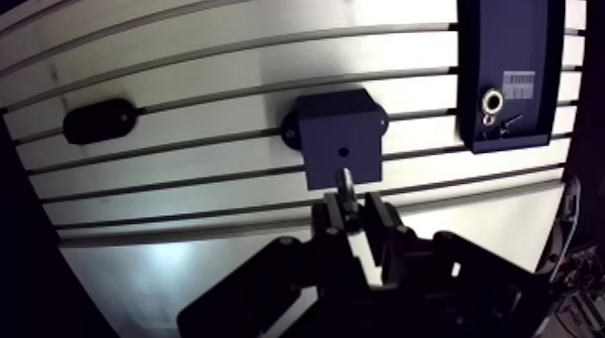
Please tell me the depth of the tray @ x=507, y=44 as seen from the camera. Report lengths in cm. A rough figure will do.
Looks like 33 cm.

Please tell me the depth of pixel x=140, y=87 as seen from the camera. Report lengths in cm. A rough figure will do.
Looks like 35 cm.

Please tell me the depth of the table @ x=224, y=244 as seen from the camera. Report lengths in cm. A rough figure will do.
Looks like 45 cm.

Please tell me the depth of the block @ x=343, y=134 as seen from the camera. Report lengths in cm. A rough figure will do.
Looks like 31 cm.

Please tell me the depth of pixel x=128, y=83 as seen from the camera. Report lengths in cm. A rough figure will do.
Looks like 35 cm.

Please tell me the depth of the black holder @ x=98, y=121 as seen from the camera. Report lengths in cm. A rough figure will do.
Looks like 35 cm.

